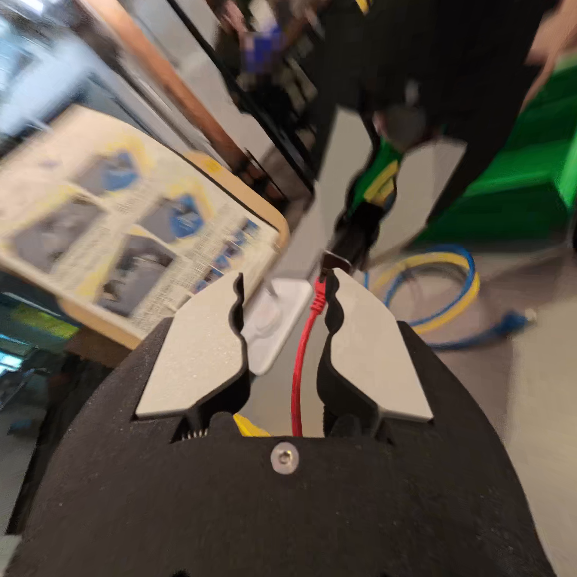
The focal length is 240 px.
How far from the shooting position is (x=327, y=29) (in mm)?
1164

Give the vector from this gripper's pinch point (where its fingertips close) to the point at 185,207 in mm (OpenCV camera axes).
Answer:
(-174, -130, 268)

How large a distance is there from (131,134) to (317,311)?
46.6 cm

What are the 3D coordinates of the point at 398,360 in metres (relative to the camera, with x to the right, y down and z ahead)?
(0.035, 0.023, 0.076)

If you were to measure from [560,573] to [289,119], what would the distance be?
321.1cm

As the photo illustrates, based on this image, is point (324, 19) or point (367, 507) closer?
point (367, 507)

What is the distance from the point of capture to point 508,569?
0.04m

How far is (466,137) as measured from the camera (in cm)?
11.9

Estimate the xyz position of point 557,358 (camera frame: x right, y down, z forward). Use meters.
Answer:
(0.262, 0.068, 0.236)

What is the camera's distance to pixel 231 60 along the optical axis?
91.79 inches

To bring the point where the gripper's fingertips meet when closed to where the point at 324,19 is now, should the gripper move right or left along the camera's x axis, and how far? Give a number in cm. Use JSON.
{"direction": "right", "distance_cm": 31.3}

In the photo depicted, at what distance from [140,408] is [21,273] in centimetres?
43.2

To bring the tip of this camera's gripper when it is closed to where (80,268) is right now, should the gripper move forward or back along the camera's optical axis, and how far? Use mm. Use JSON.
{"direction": "forward", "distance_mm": 207}

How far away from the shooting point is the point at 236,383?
0.07 m

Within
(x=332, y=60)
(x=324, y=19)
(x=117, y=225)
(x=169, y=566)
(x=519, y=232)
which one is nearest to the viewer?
(x=169, y=566)

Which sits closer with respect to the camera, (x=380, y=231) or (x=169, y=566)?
(x=169, y=566)

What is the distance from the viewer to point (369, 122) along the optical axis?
138 millimetres

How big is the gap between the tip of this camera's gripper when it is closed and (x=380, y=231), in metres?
0.07

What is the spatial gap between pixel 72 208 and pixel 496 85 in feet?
1.61

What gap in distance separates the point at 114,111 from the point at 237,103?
2.14 m

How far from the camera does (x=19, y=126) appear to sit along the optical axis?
2.67 metres

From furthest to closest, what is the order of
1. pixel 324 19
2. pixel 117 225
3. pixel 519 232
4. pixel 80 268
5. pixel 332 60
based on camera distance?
pixel 324 19
pixel 117 225
pixel 80 268
pixel 519 232
pixel 332 60

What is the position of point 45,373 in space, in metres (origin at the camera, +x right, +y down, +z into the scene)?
(-4.459, 1.560, 4.448)

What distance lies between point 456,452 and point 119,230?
0.46m

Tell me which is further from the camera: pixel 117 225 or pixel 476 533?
pixel 117 225

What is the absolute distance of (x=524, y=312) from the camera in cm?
27.3

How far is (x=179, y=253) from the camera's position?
401 mm
